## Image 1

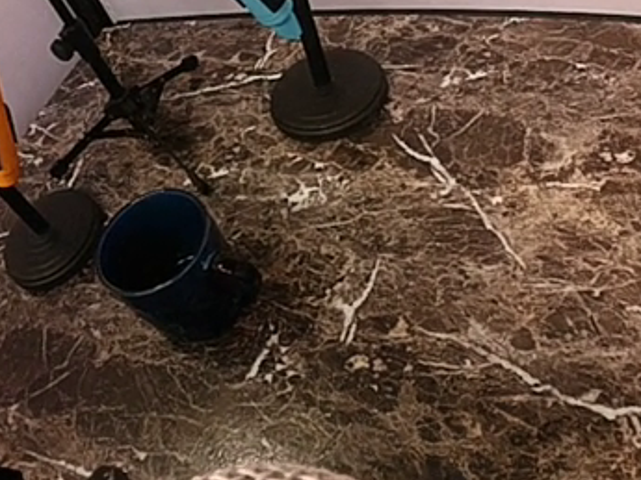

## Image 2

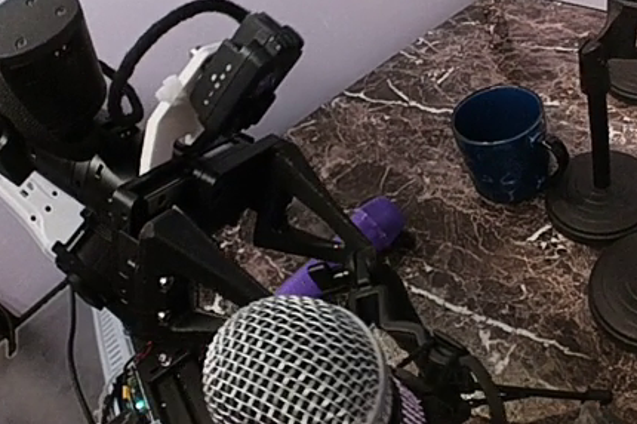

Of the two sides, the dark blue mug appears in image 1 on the left.
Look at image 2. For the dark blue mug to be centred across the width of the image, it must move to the left.
